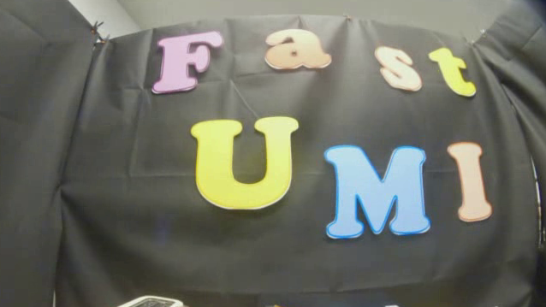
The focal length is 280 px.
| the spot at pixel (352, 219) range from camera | 80.9 centimetres |
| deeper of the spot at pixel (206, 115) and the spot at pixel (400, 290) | The spot at pixel (206, 115) |
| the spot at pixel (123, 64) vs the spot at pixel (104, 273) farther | The spot at pixel (123, 64) |
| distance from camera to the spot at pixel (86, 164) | 81.8 centimetres |
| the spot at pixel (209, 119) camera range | 95.7 centimetres |
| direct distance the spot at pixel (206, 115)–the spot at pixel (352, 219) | 63.8 centimetres |
